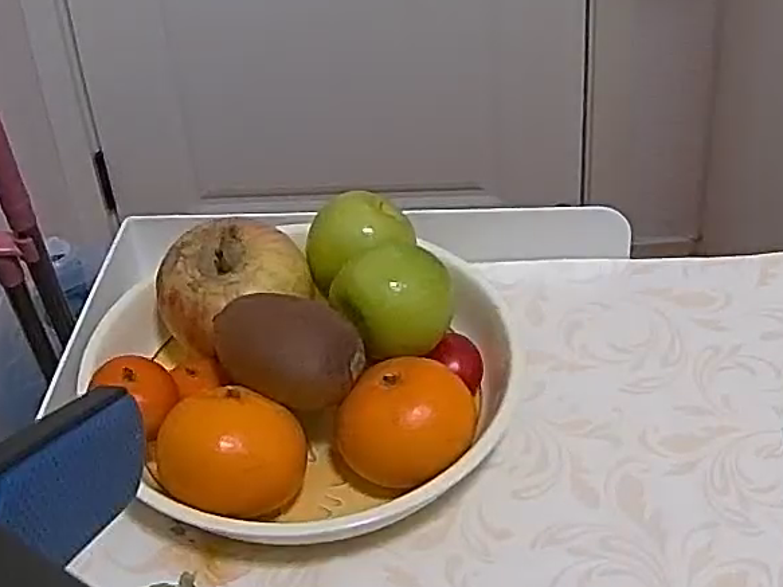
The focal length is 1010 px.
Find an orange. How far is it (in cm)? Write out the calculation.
Location: (408, 419)
Endpoints: (354, 473), (454, 373)
Size in the image = √((454 − 354)² + (473 − 373)²) = 141 px
True size ≈ 5.7 cm
Distance = focal length × true size / size in the image = 1010 × 5.7 / 141 = 40.8 cm
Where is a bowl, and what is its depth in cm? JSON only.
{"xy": [333, 511], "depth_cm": 39.1}
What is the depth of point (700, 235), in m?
1.594
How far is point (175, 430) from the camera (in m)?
0.366
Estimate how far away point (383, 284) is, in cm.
41.6
